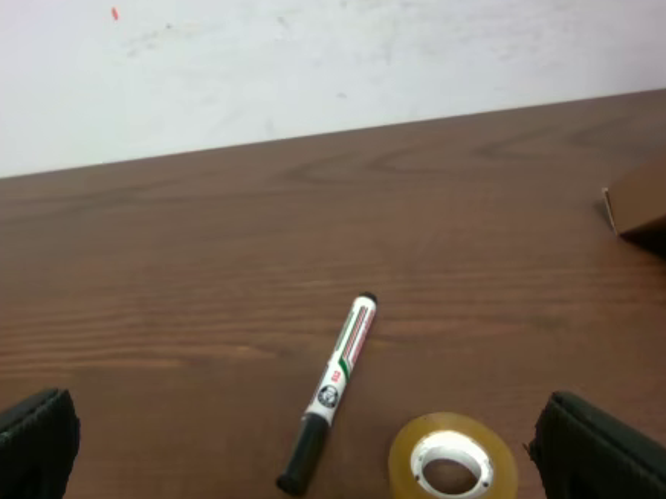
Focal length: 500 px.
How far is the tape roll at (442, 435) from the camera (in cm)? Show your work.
True span ~ 5.5 cm
Edges: (388, 464), (515, 464)
Apparent span = 515 - 388 = 127 px
Distance from the camera = focal length * true span / apparent span = 500 * 5.5 / 127 = 21.7 cm
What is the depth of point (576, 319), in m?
0.30
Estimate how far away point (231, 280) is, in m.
0.39
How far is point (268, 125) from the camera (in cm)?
59.6
